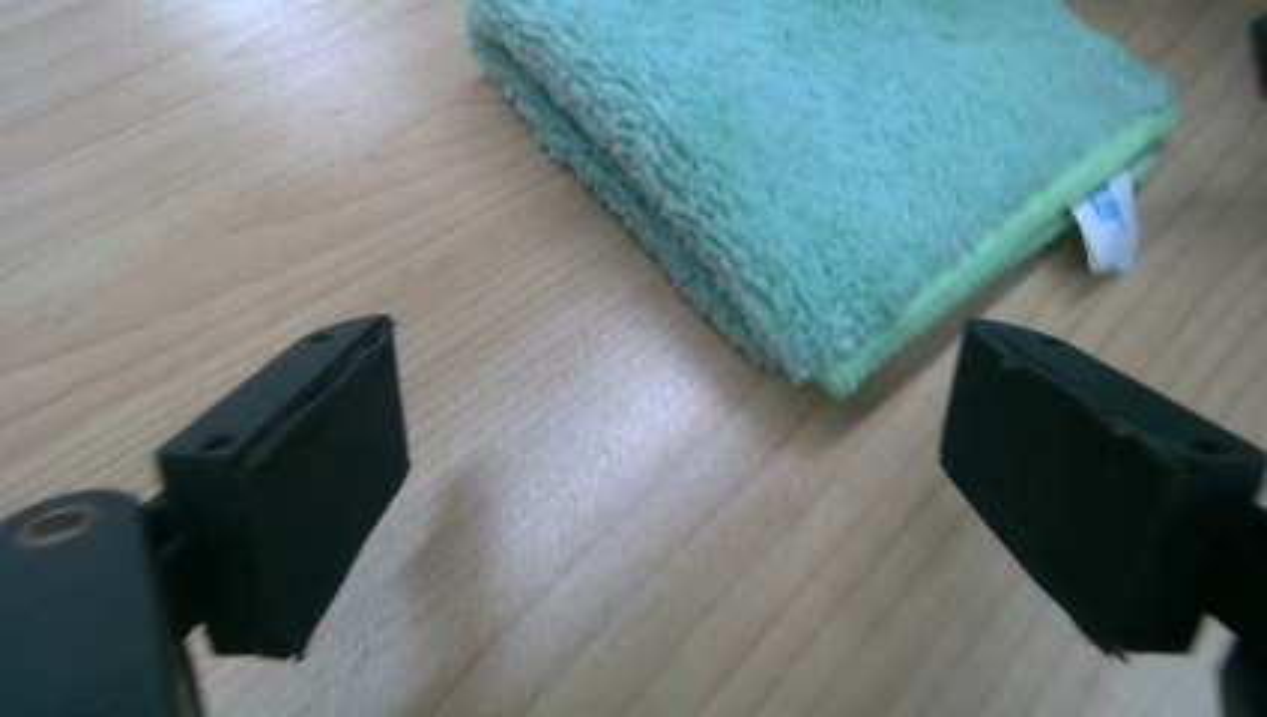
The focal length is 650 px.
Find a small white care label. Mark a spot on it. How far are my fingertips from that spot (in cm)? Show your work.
Where the fingertips would meet: at (691, 370), depth ~ 11.2 cm
Small white care label: at (1107, 210), depth ~ 13.9 cm
Ahead = object depth - fingertip depth = 13.9 - 11.2 = 2.7 cm
Right of the fingertips ~ 9.2 cm
Down from the fingertips ~ -3.4 cm
Distance = sqrt(ahead**2 + right**2 + down**2) = sqrt(2.7**2 + 9.2**2 + (-3.4)**2) = 10.2 cm
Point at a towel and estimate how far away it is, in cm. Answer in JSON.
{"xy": [838, 150], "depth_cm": 12.8}
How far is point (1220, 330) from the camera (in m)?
0.140
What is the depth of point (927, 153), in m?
0.130
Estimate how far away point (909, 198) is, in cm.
12.3
